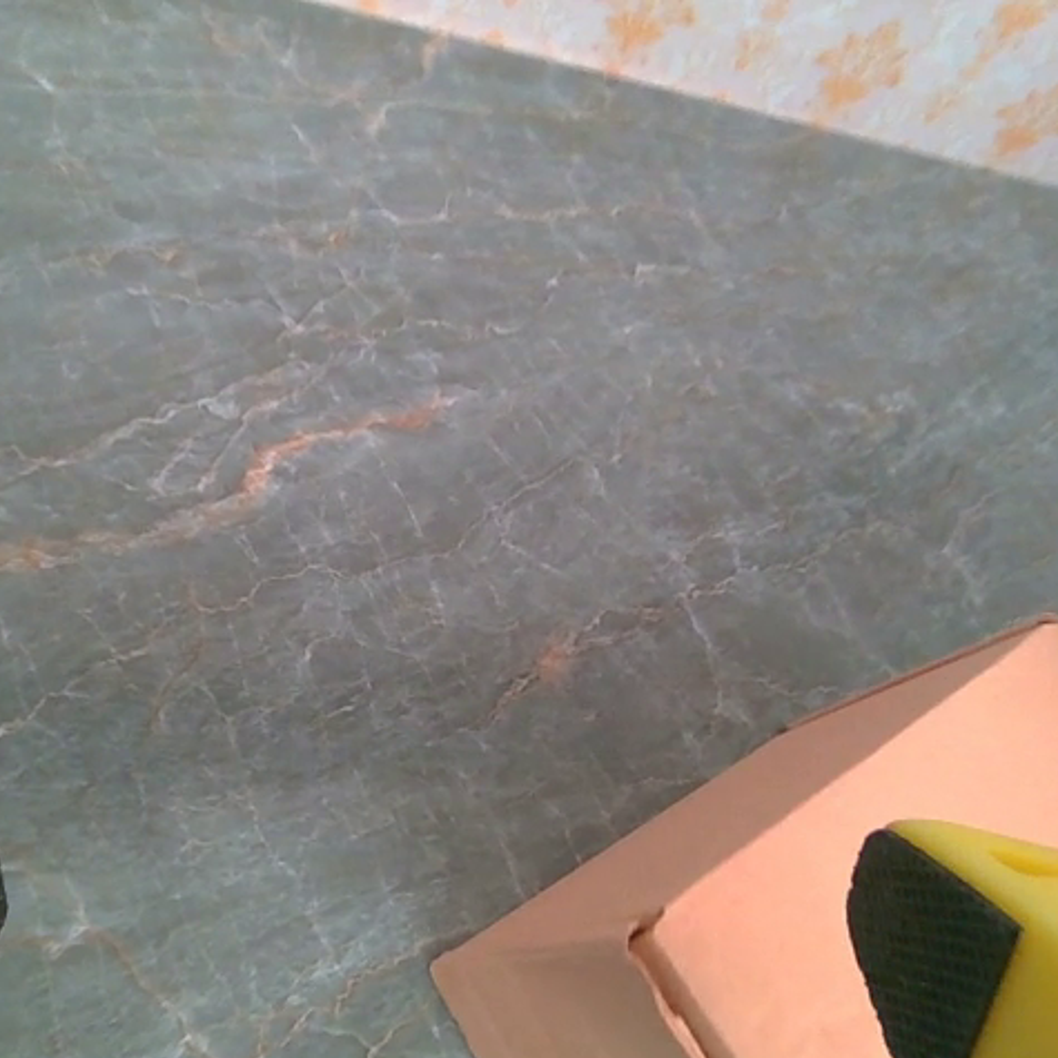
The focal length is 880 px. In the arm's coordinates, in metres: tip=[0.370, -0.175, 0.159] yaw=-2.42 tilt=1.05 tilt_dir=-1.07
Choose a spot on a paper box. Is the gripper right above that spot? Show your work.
Paper box: at (691, 947)
Where the gripper would land: (223, 981)
Error right in the picture ≈ 0.062 m
Error up in the picture ≈ -0.002 m
Picture right, in the arm's axes = (cos(yaw), sin(yaw)) = (cos(-2.42), sin(-2.42)) = (-0.751, -0.661)
Picture up, in the arm's axes = (-sin(yaw), cos(yaw)) = (0.661, -0.751)
Move = error right × picture right + error up × picture up = 0.062 × (-0.751, -0.661) + (-0.002) × (0.661, -0.751) = (-0.048, -0.039) m
Target = tip + move = (0.370, -0.175) + (-0.048, -0.039) = (0.322, -0.214) m
Distance to move = √((-0.048)² + (-0.039)²) = 0.062 m
Lined up (within 0.02 m)? 0.062 ≥ 0.02, so no
